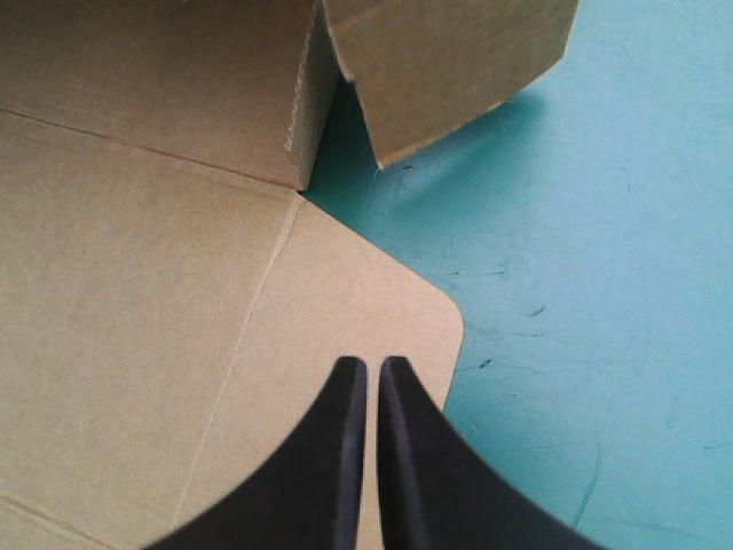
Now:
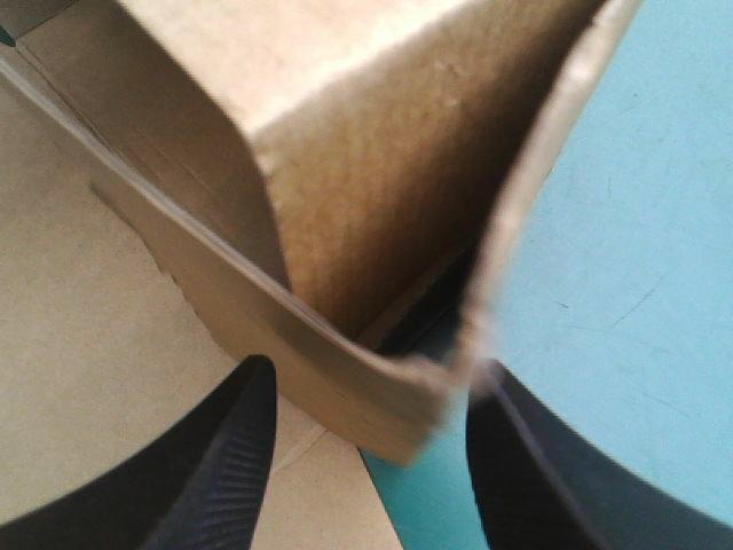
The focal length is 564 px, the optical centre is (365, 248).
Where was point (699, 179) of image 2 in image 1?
out of view
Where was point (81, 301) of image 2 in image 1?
[20, 239]
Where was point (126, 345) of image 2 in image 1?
[71, 254]
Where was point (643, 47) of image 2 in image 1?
out of view
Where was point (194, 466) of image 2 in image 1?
on the gripper
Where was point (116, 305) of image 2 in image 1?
[49, 229]
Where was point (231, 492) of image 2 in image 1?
on the gripper
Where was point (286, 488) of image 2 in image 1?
[243, 295]
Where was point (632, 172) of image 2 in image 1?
out of view
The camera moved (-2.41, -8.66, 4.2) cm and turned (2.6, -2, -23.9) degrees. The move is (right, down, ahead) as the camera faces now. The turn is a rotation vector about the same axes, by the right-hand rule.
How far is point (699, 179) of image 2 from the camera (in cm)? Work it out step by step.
Match in image 1: out of view, so can't triangulate
Depth ≈ 26.7 cm
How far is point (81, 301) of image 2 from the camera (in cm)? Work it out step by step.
Match in image 1: (20, 239)
Lens distortion: small
Without the rotation = (20, 239) rotated by (-2.6, 2, 23.9) degrees = (75, 132)
Disparity in y = 132 − 301 = -169 px
Pixels from centre = 132 − 248 = -116 px
Depth = (focal length × move down − pixels from centre × move ahead) ÷ disparity = (564 × (-8.66) − (-116) × 4.2) ÷ (-169) = (-4884.24 − (-487.2)) ÷ (-169) = -4397.04 ÷ (-169) = 26.0 cm
